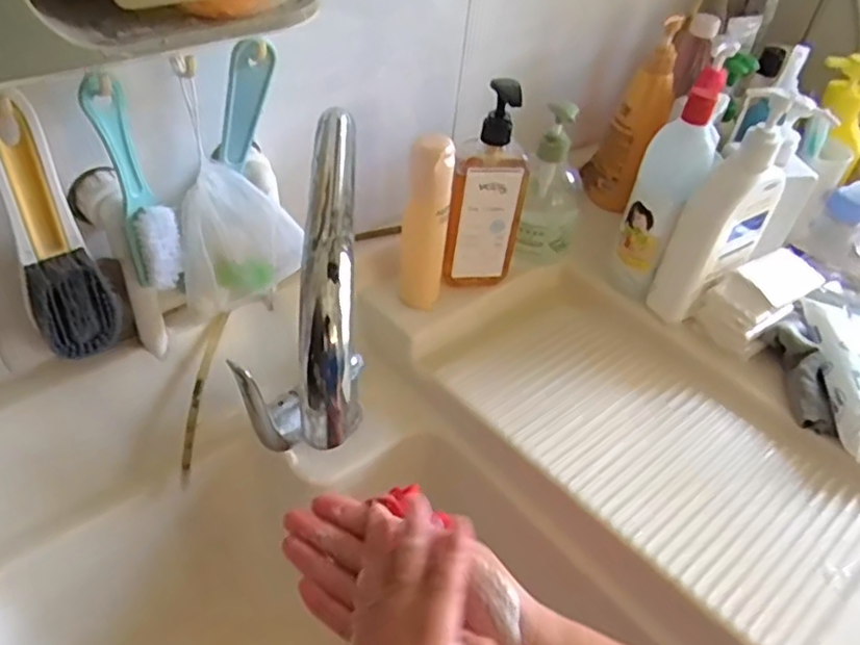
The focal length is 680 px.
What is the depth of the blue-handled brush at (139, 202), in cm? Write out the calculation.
Edges: (97, 71), (170, 288)
Physical span across the line of sight ≈ 15.1 cm
Span in the image = sqrt((170 - 97)^2 + (288 - 71)^2) = 229 px
Distance = focal length * physical span / span in the image = 680 * 15.1 / 229 = 44.8 cm
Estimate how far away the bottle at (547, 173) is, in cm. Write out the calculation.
Edges: (567, 101), (542, 264)
Physical span across the line of sight ≈ 16.5 cm
Span in the image = sqrt((567 - 542)^2 + (264 - 101)^2) = 165 px
Distance = focal length * physical span / span in the image = 680 * 16.5 / 165 = 68.0 cm
